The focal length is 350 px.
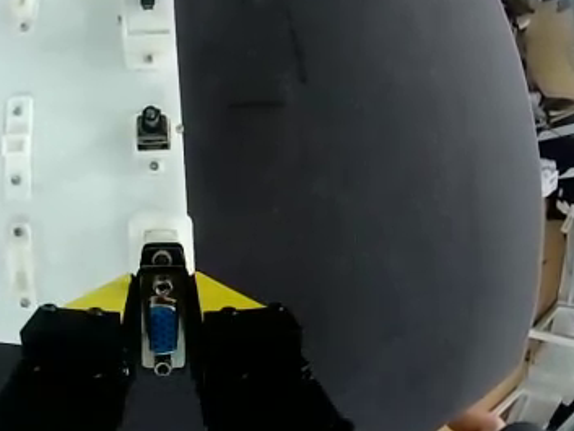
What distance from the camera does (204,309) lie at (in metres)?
0.087

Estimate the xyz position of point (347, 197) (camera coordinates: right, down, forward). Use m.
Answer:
(0.042, -0.011, 0.235)

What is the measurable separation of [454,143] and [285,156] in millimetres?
174

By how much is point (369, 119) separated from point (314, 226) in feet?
0.289

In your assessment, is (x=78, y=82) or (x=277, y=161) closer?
(x=78, y=82)

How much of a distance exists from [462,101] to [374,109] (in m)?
0.122

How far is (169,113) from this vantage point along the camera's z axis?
0.175 metres

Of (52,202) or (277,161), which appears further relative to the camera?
(277,161)

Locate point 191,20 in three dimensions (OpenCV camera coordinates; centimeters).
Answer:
(-5.5, -12.3, 18.6)

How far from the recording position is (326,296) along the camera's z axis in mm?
233

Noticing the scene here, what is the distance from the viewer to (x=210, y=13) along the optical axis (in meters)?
0.191

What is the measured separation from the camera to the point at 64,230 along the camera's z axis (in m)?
0.156

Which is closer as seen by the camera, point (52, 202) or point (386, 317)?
point (52, 202)

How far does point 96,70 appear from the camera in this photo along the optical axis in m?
0.157

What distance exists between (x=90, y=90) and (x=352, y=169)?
0.175 m

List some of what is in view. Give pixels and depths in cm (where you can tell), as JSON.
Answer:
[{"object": "small black connector", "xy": [152, 127], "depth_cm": 15.1}, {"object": "small blue-faced multi-pin plug", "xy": [161, 326], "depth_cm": 9.8}, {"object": "flat white rectangular board", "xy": [83, 51], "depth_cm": 15.3}, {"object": "white plastic socket block", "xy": [161, 230]}]

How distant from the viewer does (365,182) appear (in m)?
0.241

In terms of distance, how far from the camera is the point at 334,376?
0.244 m
